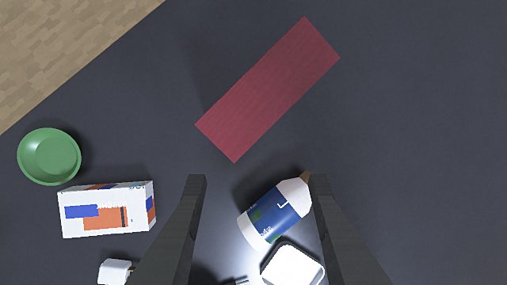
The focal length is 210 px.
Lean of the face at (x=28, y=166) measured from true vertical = 41°
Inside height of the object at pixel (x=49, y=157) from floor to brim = 0.8 cm
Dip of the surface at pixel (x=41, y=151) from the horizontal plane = 0°
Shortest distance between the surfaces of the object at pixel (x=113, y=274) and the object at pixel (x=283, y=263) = 15.0 cm
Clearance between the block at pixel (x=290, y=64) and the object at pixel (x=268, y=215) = 6.4 cm
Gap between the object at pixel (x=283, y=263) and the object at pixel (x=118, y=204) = 15.2 cm
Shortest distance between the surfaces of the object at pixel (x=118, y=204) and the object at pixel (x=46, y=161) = 0.6 cm
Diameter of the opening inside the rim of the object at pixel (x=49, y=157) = 5.9 cm
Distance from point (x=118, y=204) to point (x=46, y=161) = 10.2 cm
